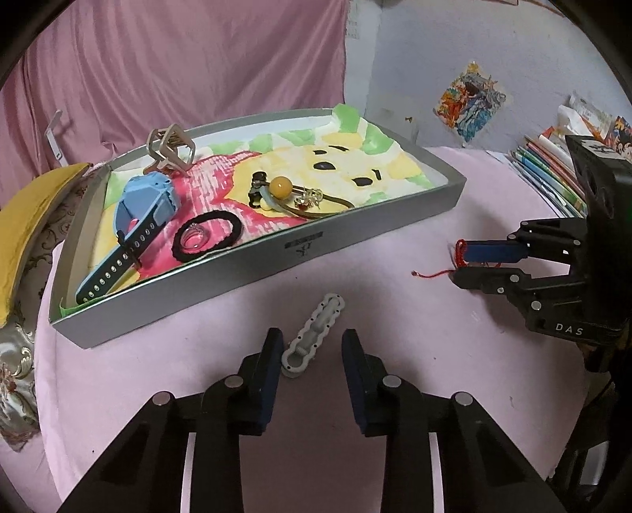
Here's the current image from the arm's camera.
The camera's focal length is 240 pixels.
Is the pale grey clip too wide for the jaws at an opening of 0.95 inches?
(A) Yes
(B) No
Answer:
(B) No
Which way does the pale grey clip have to go in the picture to reach the pink cloth at (395, 244)? Up or down?
(A) down
(B) up
Answer:
(B) up
